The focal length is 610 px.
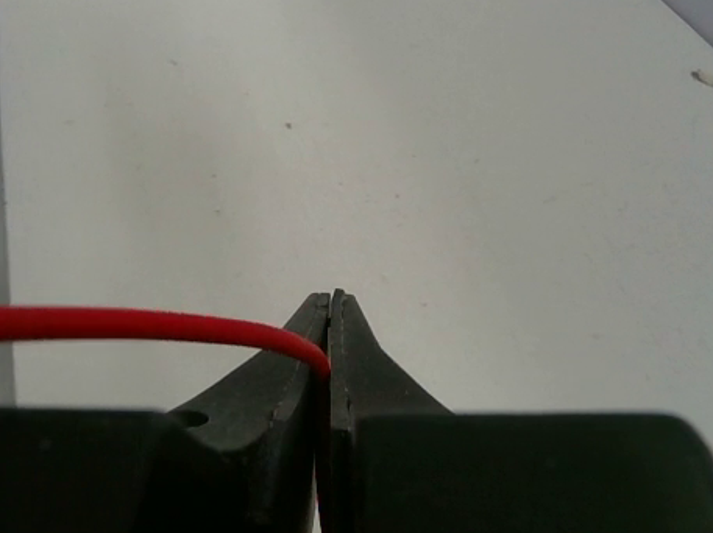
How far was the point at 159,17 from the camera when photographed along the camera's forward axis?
53.7cm

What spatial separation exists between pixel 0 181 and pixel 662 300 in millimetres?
469

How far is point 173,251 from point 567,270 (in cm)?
27.3

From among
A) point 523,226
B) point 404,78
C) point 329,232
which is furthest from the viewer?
point 404,78

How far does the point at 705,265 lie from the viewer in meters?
0.460

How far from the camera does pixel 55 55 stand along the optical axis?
1.612 feet

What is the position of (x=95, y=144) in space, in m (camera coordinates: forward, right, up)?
(0.443, -0.191, 0.090)

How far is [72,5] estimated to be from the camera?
53.1 centimetres

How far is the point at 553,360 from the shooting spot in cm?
39.4

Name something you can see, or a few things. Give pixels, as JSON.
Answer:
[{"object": "thin red cable", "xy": [77, 323]}]

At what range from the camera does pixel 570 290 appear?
42.8cm

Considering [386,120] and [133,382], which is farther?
[386,120]

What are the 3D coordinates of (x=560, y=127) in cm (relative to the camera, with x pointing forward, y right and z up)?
(52.9, 17.9, 12.2)

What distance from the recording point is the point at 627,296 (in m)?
0.432

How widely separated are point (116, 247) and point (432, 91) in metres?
0.298

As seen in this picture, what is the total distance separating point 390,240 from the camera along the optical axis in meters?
0.431

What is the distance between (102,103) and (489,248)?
1.033 ft

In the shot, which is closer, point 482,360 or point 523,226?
point 482,360
